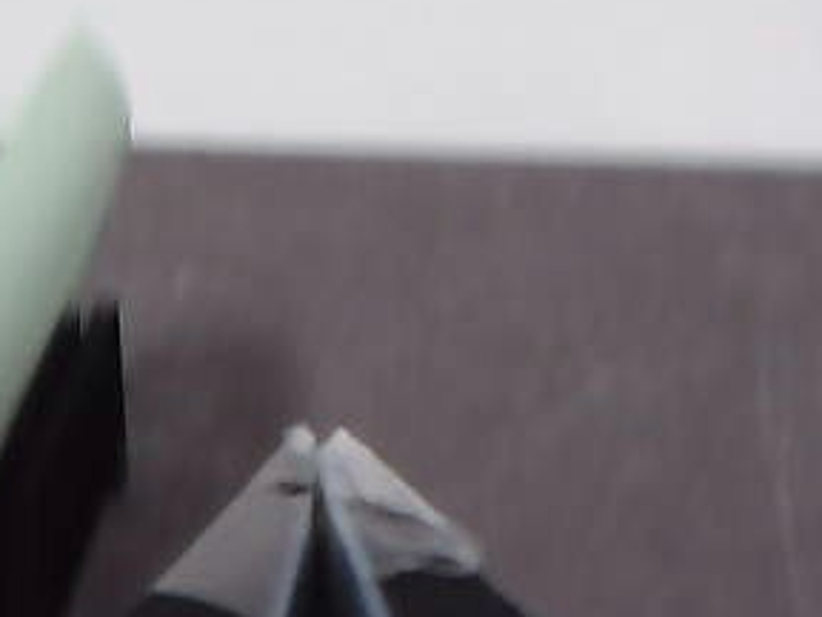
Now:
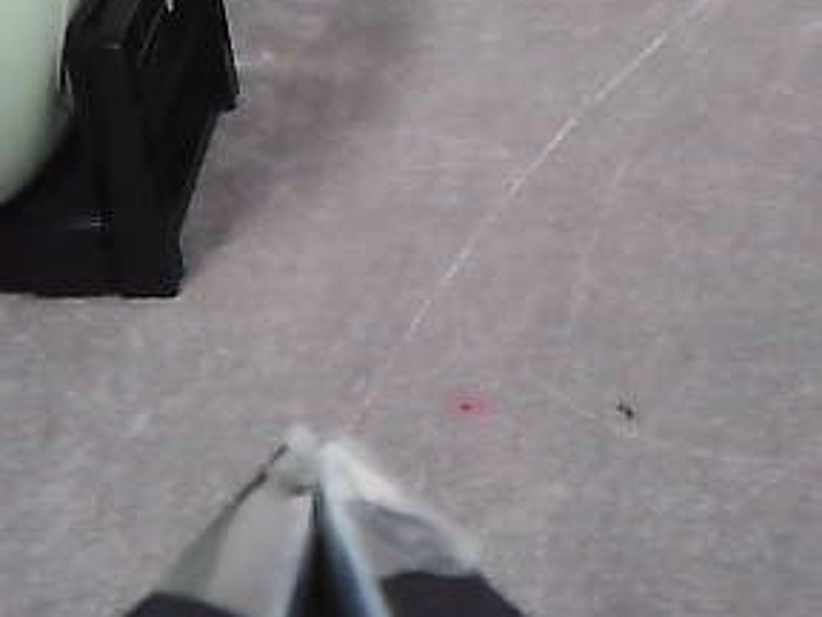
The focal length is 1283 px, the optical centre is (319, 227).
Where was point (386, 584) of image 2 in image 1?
on the gripper
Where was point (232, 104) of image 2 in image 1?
[121, 492]
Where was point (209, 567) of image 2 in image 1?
on the gripper
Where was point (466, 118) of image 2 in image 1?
hidden
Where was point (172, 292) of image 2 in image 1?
out of view
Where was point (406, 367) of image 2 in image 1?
out of view
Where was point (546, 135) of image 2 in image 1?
hidden
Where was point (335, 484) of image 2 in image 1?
on the gripper
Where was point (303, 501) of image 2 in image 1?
on the gripper
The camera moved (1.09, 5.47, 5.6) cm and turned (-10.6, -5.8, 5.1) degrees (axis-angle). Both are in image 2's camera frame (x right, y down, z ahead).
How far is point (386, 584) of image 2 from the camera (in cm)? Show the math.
Same point in image 1: it moves with the camera, so can't triangulate
Depth by eye ≈ 9.7 cm
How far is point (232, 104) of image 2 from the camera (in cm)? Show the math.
Same point in image 1: (121, 492)
Lens distortion: small
Without the rotation = (121, 492) rotated by (10.6, 5.8, -5.1) degrees = (268, 260)
Parallax in y = 260 − 104 = 156 px
Pixels from centre = 260 − 227 = 33 px
Depth = (focal length × move down − pixels from centre × move ahead) ÷ parallax = (1283 × 5.47 − 33 × 5.6) ÷ 156 = (7018.01 − 184.8) ÷ 156 = 6833.21 ÷ 156 = 43.8 cm
